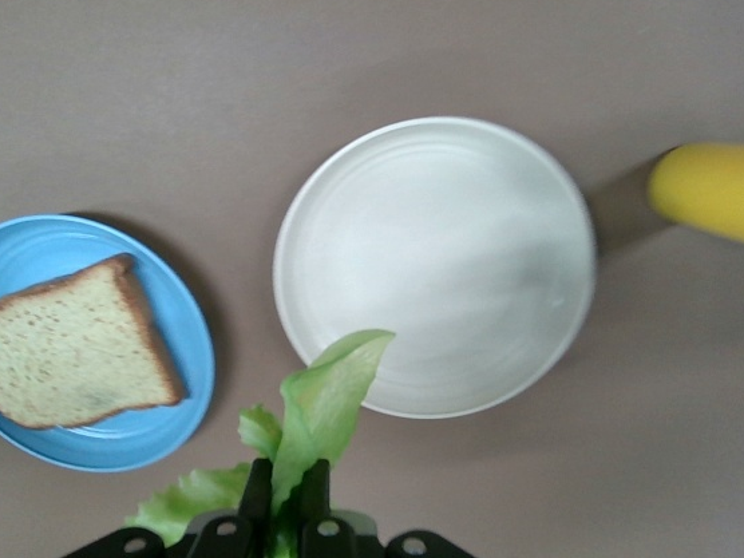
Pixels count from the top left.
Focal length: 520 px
The plate near x=440, y=233 width? A rough figure will do. Tell me briefly. Answer: 20 centimetres
How far off is the plate near x=440, y=233 from whoever took this picture? A rough figure will do. Tell me briefly. Answer: The depth is 34 centimetres.
Depth estimate for the lettuce near x=325, y=394, please. A rough figure will do. Tell me briefly. Answer: It's 15 centimetres away.
